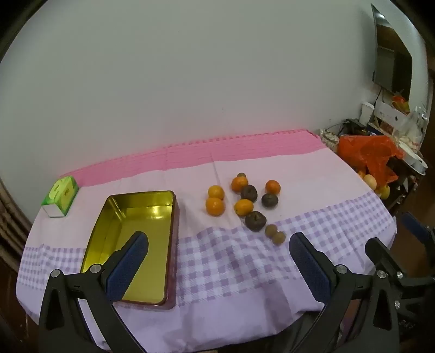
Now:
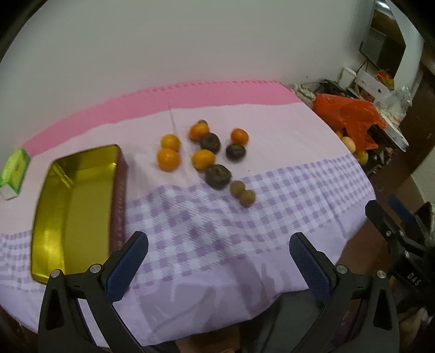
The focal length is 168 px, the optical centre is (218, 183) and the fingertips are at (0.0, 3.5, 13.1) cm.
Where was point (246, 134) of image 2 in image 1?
[278, 185]
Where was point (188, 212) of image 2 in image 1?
[232, 248]
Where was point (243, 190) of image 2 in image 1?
[276, 232]
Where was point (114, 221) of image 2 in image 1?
[171, 252]
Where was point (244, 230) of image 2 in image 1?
[275, 263]
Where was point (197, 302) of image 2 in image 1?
[233, 317]
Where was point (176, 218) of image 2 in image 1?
[222, 252]
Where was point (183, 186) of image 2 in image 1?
[227, 228]
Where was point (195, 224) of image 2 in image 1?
[237, 257]
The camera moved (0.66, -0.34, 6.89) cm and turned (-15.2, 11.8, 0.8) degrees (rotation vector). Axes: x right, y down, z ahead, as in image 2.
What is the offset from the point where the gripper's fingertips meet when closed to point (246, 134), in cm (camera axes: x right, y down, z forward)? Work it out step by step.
Match in image 1: (278, 185)
Lens distortion: small
Without the rotation = (278, 185) rotated by (15.2, -11.8, -0.8) degrees = (242, 140)
Disparity in y = 140 - 134 = 6 px, too small to triangulate
Estimated depth ≈ 32.4 cm
Right of the camera ≈ 5.7 cm
Down from the camera ≈ -9.8 cm
Offset = (right, down, depth) - fingertips = (5.7, -9.8, 32.4) - (0.0, 3.5, 13.1) = (5.7, -13.3, 19.3) cm
Between the fingers? no
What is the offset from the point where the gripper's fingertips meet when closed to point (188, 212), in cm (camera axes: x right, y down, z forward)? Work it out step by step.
Match in image 1: (232, 248)
Lens distortion: too large to triangulate
Estimated depth ≈ 21.6 cm
Right of the camera = (x - centre x) · depth / focal length = (188 - 218) · 21.6 / 168 = -3.9 cm
Down from the camera = (y - centre y) · depth / focal length = (212 - 183) · 21.6 / 168 = 3.7 cm
Offset = (right, down, depth) - fingertips = (-3.9, 3.7, 21.6) - (0.0, 3.5, 13.1) = (-3.9, 0.2, 8.5) cm
Between the fingers? no
